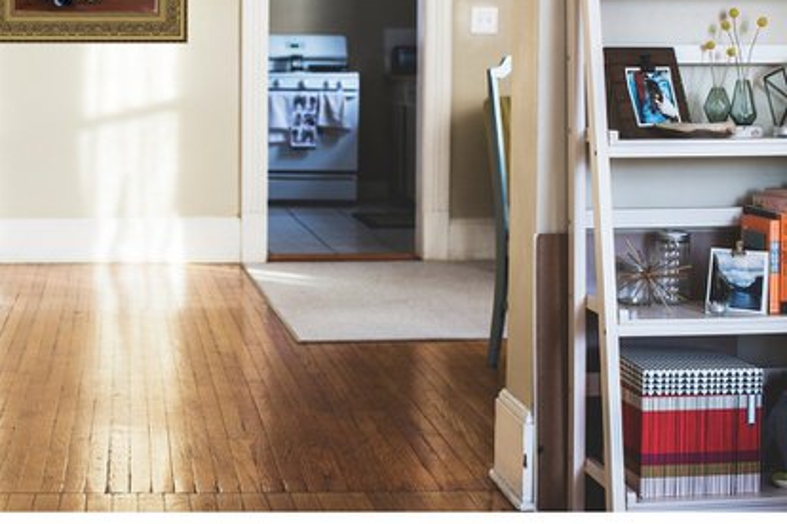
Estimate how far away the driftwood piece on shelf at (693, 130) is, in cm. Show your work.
Endpoints: (651, 130), (735, 130)
Real size ≈ 18.5 cm
Size in pixels = 735 − 651 = 84 px
Focal length ≈ 1410 px
Distance from the camera = focal length × real size / size in pixels = 1410 × 18.5 / 84 = 310.5 cm
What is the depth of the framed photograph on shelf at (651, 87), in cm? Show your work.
Endpoints: (643, 46), (643, 138)
Real size ≈ 20.6 cm
Size in pixels = 138 − 46 = 92 px
Distance from the camera = focal length × real size / size in pixels = 1410 × 20.6 / 92 = 315.7 cm
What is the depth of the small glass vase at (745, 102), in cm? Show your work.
Endpoints: (739, 77), (746, 126)
Real size ≈ 11.2 cm
Size in pixels = √((746 − 739)² + (126 − 77)²) = 49 px
Distance from the camera = focal length × real size / size in pixels = 1410 × 11.2 / 49 = 322.3 cm
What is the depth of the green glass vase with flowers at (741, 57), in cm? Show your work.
Endpoints: (748, 16), (735, 124)
Real size ≈ 24.9 cm
Size in pixels = √((748 − 735)² + (124 − 16)²) = 109 px
Distance from the camera = focal length × real size / size in pixels = 1410 × 24.9 / 109 = 322.1 cm
